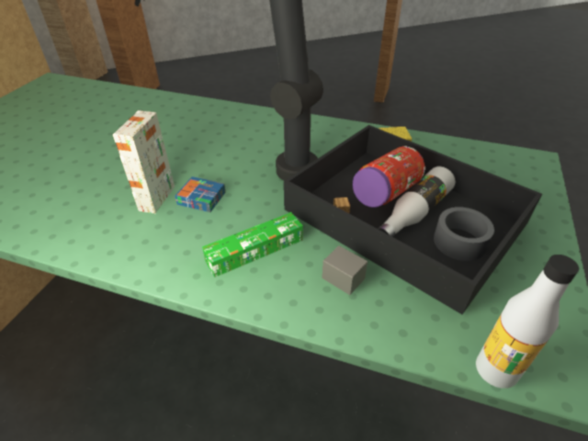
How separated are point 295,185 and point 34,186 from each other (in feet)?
1.994

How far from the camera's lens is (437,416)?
1241mm

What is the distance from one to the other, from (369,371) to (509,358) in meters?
0.852

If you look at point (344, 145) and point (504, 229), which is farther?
point (344, 145)

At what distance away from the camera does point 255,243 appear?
758mm

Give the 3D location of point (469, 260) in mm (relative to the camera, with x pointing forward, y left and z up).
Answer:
(773, -323, -74)

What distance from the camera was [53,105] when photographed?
1.248 metres

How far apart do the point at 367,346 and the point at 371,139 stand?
21.16 inches

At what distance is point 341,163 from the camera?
38.22 inches

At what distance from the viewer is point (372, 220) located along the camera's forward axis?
857mm

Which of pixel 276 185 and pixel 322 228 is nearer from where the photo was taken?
pixel 322 228

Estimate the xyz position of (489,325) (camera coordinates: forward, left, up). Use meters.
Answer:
(0.674, -0.314, -0.169)

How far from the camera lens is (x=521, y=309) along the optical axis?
1.674 feet

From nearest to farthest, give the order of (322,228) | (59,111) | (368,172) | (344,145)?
(368,172) < (322,228) < (344,145) < (59,111)

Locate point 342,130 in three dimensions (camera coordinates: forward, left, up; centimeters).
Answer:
(113.1, -13.0, 24.4)

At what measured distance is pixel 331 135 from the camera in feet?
3.642

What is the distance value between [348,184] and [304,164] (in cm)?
10.9

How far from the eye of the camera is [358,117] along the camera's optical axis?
257.8 centimetres

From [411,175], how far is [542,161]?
1.395 feet

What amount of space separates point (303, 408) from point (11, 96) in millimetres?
1305

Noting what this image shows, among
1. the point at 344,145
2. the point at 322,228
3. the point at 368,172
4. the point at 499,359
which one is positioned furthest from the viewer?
the point at 344,145

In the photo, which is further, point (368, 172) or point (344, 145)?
point (344, 145)

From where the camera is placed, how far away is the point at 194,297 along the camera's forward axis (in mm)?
720
